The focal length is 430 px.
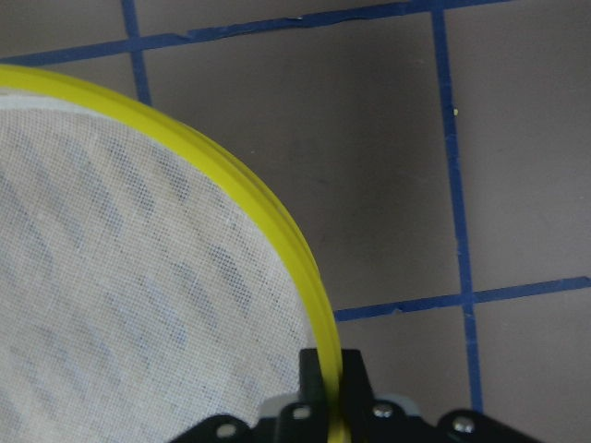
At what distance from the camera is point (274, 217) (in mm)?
134

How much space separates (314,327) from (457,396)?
0.961ft

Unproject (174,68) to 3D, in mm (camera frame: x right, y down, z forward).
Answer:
(-95, -118, 332)

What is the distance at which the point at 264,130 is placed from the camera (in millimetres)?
339

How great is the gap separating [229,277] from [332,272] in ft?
0.643

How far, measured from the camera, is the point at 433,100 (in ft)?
1.111

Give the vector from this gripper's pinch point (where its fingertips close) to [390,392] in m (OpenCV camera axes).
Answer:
(0.068, 0.090, 0.210)

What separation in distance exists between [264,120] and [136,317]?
204 mm

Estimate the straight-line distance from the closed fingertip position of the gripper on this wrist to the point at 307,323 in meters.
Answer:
0.021

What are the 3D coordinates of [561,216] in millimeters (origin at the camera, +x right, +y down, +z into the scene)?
(218, -4, 353)

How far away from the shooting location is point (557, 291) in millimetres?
361

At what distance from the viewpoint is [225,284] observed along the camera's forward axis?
6.69 inches

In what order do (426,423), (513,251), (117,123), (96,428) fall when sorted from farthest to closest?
(513,251)
(96,428)
(117,123)
(426,423)

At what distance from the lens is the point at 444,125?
1.120ft

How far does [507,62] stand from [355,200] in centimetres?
16.0

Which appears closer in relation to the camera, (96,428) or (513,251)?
(96,428)

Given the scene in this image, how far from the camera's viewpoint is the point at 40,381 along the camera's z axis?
186mm

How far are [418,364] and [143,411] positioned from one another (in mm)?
253

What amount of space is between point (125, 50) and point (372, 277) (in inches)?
10.43

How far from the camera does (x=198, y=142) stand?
13.2 cm

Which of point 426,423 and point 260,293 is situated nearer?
point 426,423

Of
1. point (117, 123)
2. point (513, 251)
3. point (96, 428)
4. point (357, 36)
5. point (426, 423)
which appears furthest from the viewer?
point (513, 251)

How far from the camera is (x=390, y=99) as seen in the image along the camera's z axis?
1.109 ft

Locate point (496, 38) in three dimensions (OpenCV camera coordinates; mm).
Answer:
(155, -143, 333)

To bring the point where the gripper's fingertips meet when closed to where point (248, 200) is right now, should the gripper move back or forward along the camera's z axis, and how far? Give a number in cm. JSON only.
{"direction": "back", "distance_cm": 2.8}

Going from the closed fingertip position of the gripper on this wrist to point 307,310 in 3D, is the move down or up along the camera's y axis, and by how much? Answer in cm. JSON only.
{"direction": "up", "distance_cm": 2.9}
